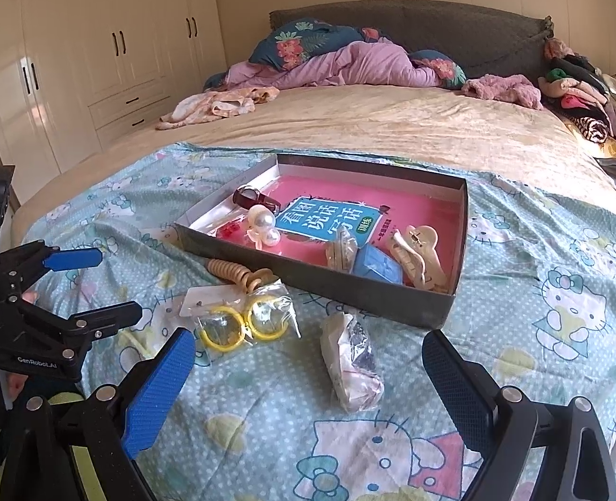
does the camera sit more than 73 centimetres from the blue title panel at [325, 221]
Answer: No
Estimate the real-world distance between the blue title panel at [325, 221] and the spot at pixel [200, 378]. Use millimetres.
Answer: About 223 millimetres
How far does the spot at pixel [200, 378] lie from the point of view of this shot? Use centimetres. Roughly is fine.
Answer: About 21 centimetres
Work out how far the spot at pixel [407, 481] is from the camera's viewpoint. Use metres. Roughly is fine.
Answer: About 0.13 metres
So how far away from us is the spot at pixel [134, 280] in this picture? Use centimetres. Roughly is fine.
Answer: About 30 centimetres
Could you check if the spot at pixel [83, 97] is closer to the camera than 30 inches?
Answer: No
